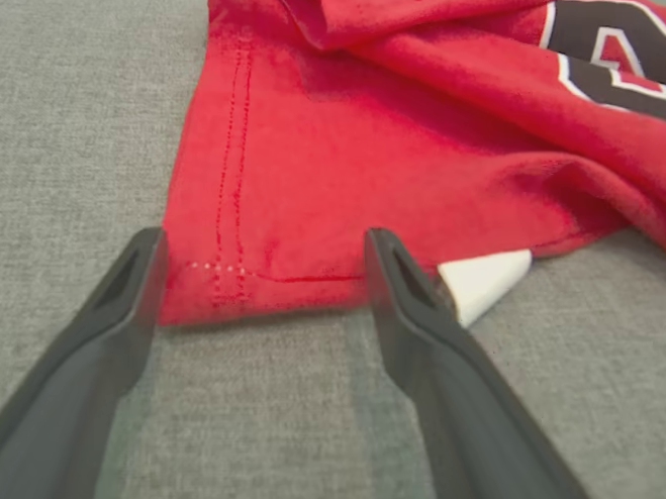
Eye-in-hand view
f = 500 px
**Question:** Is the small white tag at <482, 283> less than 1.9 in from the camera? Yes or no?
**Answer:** No.

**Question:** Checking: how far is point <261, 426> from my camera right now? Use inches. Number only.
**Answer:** 3.7

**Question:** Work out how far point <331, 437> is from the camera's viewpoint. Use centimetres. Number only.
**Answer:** 9.6

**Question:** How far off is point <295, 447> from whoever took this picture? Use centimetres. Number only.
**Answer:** 9.4

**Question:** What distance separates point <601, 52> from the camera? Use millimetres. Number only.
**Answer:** 177

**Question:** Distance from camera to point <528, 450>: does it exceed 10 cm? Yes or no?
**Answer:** No.

